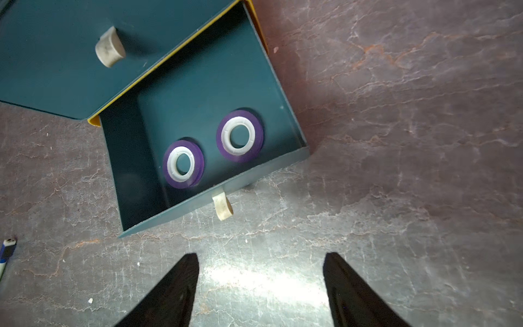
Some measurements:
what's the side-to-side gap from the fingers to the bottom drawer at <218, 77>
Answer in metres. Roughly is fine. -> Left: 0.05 metres.
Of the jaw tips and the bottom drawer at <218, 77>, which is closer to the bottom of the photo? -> The jaw tips.
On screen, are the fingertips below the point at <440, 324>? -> No.
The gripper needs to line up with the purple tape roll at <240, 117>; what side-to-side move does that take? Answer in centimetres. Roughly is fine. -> Left: 2 centimetres.
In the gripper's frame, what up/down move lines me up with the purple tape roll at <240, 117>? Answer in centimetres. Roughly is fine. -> Up: 4 centimetres.
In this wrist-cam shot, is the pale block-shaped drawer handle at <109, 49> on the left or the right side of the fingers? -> Left.
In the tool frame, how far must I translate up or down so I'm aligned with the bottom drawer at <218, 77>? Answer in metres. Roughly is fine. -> Up: 0.07 metres.
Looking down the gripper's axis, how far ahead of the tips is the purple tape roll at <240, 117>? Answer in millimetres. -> ~139 millimetres.
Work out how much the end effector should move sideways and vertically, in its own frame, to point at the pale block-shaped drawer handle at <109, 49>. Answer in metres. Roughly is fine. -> Left: 0.09 metres, then up: 0.09 metres.
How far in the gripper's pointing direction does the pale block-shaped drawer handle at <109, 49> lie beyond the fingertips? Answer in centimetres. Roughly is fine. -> ~7 centimetres.
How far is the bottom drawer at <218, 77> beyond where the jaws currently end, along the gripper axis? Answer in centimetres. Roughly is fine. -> ~18 centimetres.
